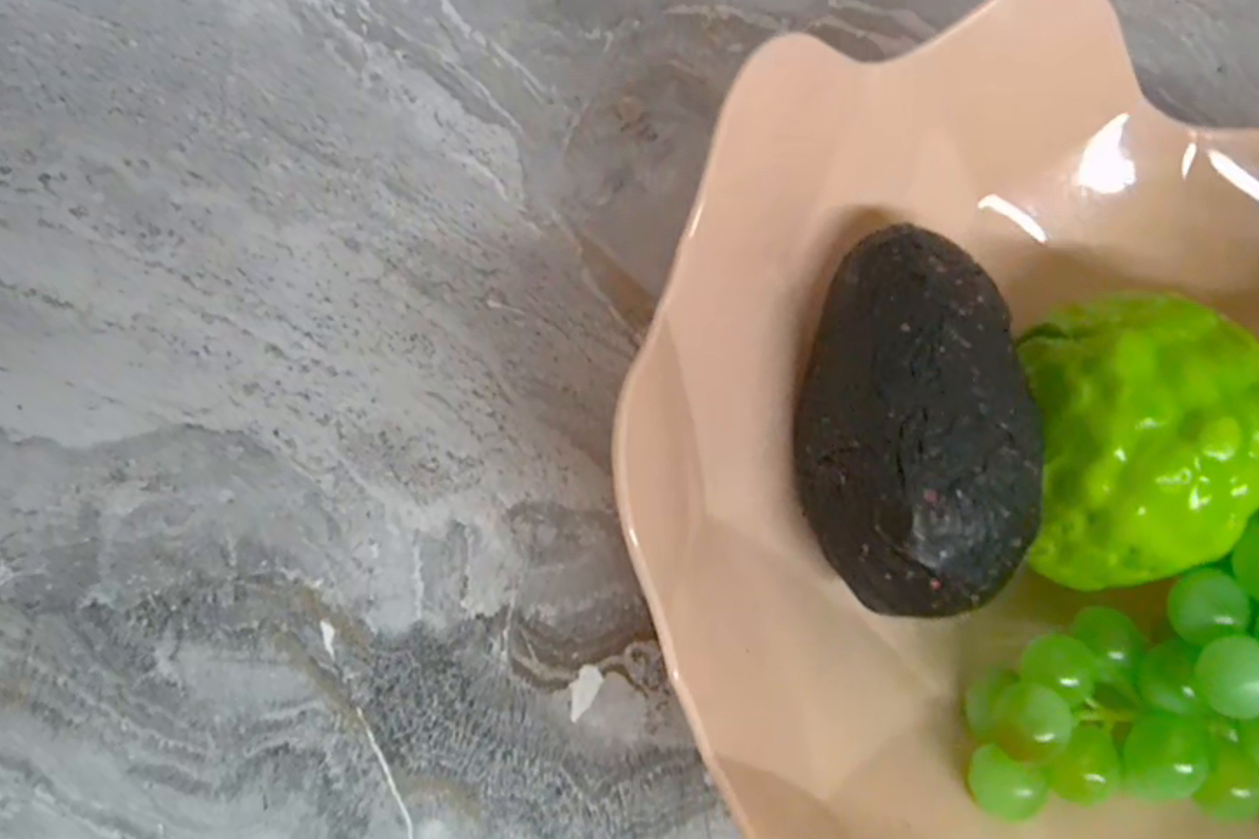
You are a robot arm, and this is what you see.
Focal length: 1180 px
Is the width of the black bumpy avocado seen at (x=923, y=426) small enough for fingers that open to 2 centimetres?
No.

Moving the black bumpy avocado seen at (x=923, y=426) toward the bright green knobbly round fruit seen at (x=1155, y=389): is that a move to the left or to the right in this view?
right

